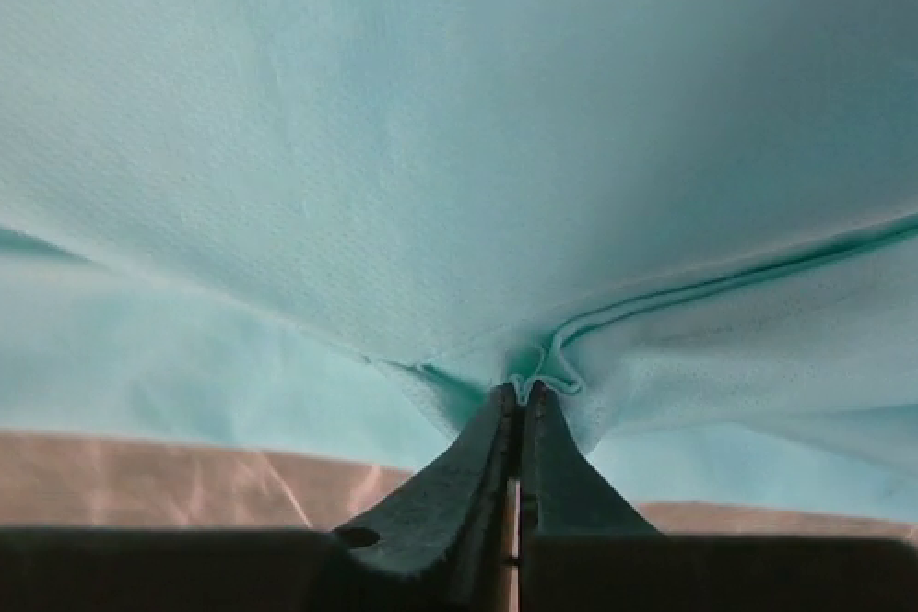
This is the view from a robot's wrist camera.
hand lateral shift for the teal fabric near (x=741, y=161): right 0.044 m
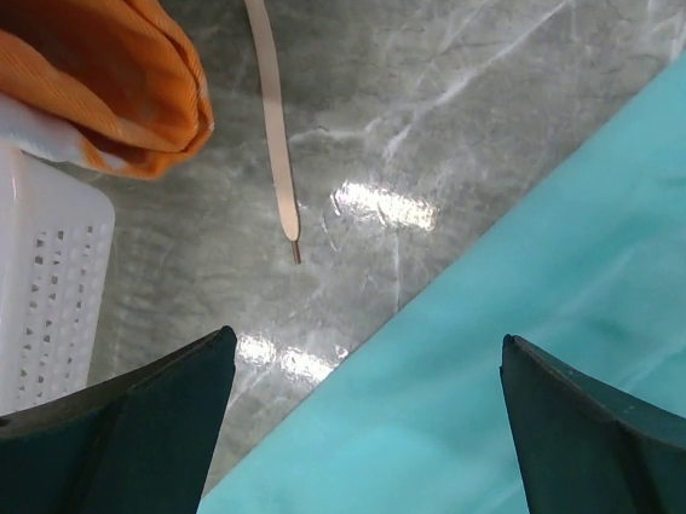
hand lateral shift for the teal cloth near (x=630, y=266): right 0.131 m
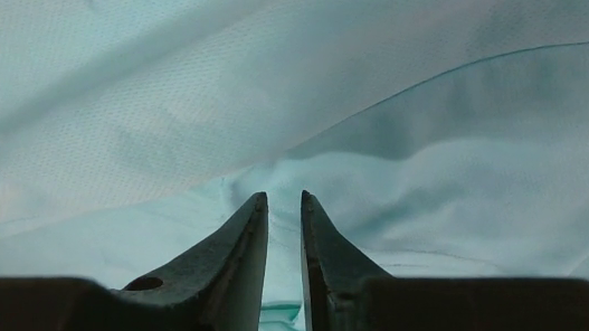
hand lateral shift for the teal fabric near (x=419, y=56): right 0.045 m
